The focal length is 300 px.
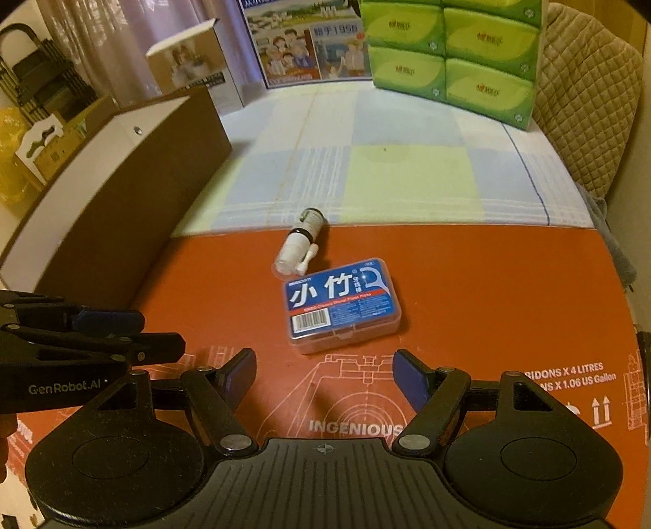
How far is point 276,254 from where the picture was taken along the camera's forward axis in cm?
29.5

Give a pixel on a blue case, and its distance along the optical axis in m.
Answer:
(342, 305), 0.218 m

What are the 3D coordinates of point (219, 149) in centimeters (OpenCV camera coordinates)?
(-15.3, -18.7, 38.6)

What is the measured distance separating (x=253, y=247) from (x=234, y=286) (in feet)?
0.15

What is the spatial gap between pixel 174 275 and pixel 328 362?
0.20 meters

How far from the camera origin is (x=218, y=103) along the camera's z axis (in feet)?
1.54

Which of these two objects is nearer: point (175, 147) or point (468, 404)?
point (468, 404)

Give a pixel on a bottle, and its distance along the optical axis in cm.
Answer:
(299,244), 25.0 cm

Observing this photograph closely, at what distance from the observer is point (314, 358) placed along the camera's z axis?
0.763 feet

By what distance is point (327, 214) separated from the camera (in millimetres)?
307

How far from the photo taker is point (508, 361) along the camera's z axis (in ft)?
0.65

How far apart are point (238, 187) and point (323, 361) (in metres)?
0.25

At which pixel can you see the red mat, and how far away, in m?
(488, 285), 0.235 m

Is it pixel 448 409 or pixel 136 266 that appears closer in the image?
pixel 448 409

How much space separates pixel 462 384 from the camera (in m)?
0.08

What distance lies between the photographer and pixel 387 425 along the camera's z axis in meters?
0.20

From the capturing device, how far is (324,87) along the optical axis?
0.48m

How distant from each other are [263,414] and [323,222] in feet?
0.60

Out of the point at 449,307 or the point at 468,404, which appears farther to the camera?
the point at 449,307

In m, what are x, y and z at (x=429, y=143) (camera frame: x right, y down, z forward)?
(0.130, -0.174, 0.343)
